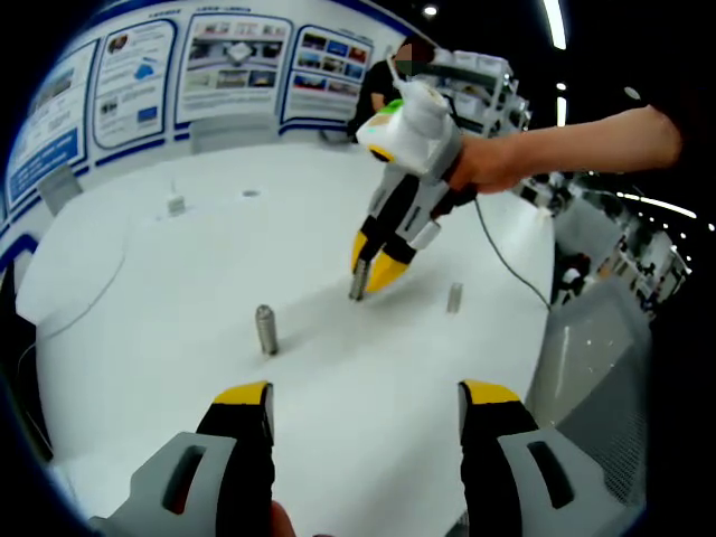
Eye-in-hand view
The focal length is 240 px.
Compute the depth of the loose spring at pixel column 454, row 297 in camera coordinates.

12.1 inches

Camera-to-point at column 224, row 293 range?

9.5 inches

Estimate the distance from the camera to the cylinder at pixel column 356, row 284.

10.5 inches

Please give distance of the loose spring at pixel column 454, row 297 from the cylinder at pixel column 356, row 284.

5.6 inches

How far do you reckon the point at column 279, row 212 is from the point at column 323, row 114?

90.7 inches

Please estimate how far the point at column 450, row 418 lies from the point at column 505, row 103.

137.2 inches

